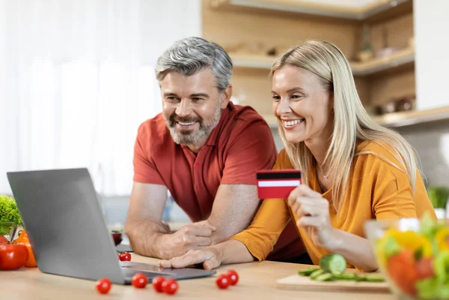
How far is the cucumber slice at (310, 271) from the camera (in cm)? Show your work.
Opposite edges: (299, 274), (320, 269)
Real span ≈ 4.7 cm
Span in the image = sqrt((320 - 299)^2 + (274 - 269)^2) = 22 px
Focal length ≈ 580 px
Depth = focal length * real span / span in the image = 580 * 4.7 / 22 = 123.9 cm
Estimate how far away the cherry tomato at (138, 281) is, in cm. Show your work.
Opposite edges: (131, 281), (148, 281)
Real span ≈ 3.4 cm
Span in the image = 148 - 131 = 17 px
Depth = focal length * real span / span in the image = 580 * 3.4 / 17 = 116.0 cm
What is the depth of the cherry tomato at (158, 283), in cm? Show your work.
Opposite edges: (158, 275), (158, 292)
Real span ≈ 3.3 cm
Span in the image = 292 - 275 = 17 px
Depth = focal length * real span / span in the image = 580 * 3.3 / 17 = 112.6 cm
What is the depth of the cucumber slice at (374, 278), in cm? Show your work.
Opposite edges: (364, 277), (384, 278)
Real span ≈ 3.9 cm
Span in the image = sqrt((384 - 364)^2 + (278 - 277)^2) = 20 px
Depth = focal length * real span / span in the image = 580 * 3.9 / 20 = 113.1 cm
